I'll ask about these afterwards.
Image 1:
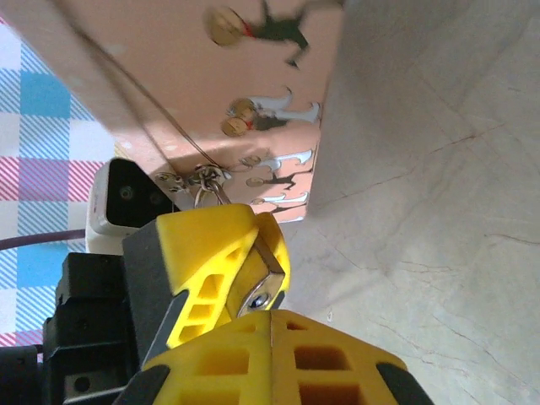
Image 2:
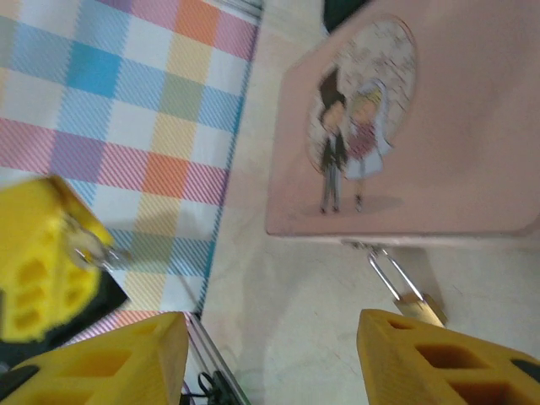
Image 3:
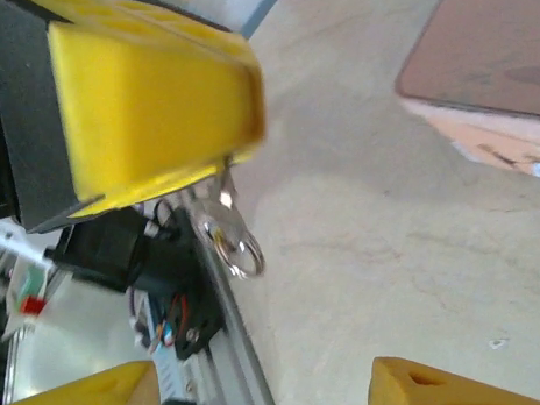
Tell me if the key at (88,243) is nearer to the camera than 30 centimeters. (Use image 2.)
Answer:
yes
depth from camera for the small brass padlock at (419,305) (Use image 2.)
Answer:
around 23.7 centimeters
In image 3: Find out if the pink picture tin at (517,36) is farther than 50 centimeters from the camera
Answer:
no
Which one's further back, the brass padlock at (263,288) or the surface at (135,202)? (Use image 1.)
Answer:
the surface at (135,202)
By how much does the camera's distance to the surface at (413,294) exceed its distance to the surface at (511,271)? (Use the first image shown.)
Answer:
around 4.5 centimeters
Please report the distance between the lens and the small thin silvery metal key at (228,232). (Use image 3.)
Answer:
around 10.3 centimeters
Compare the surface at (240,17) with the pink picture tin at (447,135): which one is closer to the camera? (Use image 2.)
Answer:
the pink picture tin at (447,135)
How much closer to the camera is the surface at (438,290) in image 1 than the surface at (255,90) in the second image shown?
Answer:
49.7 centimeters
